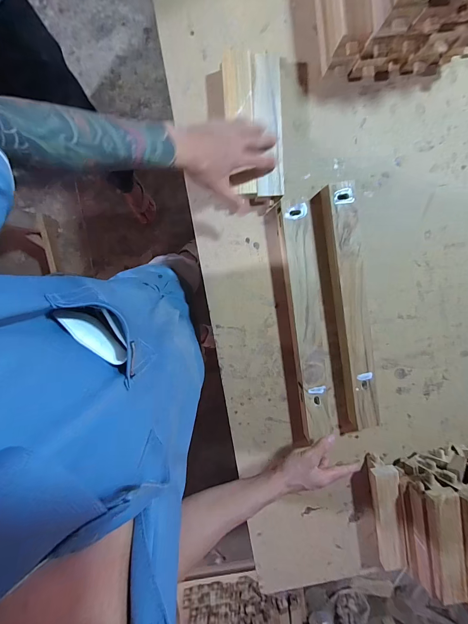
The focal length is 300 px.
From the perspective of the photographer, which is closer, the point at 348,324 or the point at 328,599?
the point at 348,324

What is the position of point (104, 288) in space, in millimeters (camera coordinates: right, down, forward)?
(-157, -29, 363)

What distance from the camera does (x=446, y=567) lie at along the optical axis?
0.530 meters

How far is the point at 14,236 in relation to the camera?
128.6 cm

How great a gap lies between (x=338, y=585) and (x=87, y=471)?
6.886ft

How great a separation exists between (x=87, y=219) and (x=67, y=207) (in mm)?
112

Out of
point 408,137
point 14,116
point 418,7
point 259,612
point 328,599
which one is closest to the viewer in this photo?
point 14,116

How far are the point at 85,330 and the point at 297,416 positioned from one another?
48.5 centimetres

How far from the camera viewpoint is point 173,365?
0.384 m

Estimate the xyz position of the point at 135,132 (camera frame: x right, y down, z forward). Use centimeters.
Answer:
(-11.4, -20.6, 34.4)

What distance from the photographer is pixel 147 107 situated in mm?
1264

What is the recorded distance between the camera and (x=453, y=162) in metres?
0.555

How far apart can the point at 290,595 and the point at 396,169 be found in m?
1.781

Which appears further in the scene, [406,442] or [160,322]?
[406,442]

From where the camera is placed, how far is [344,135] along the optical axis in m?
0.538

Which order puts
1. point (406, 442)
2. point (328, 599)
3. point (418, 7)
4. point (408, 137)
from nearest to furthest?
point (418, 7), point (408, 137), point (406, 442), point (328, 599)

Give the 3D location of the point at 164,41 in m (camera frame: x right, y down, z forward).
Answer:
(-0.116, -0.450, 0.499)

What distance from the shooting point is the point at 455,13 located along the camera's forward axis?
1.335ft

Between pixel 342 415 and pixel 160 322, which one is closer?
pixel 160 322

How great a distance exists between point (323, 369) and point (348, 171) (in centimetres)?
36.4

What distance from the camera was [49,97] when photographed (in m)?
0.700

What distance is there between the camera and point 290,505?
2.114 feet

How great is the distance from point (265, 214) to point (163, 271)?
0.242 m
